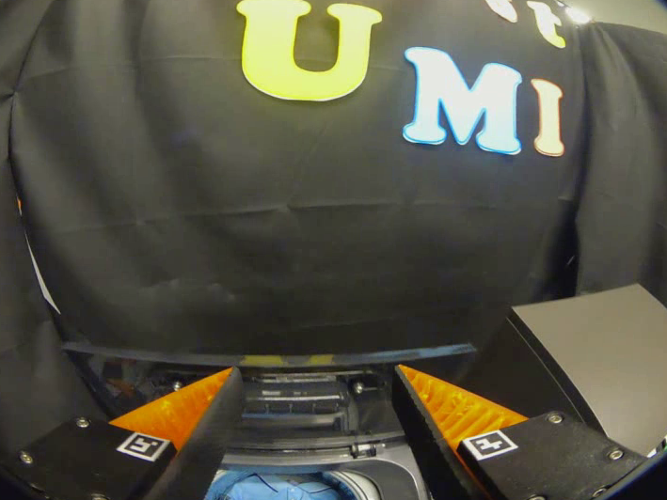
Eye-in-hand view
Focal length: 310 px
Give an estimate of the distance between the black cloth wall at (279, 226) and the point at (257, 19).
22.5 inches or so.
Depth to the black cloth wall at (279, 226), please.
The black cloth wall at (279, 226) sits about 28.0 inches away.
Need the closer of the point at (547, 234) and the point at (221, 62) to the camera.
The point at (221, 62), I think.
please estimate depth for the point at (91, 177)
18.6 inches, roughly.
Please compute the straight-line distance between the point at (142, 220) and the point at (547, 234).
approx 48.2 inches
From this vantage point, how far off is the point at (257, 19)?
18.6 inches or so.
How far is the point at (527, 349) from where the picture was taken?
Roughly 10.6 inches.
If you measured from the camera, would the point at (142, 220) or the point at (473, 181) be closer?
The point at (142, 220) is the nearer one.
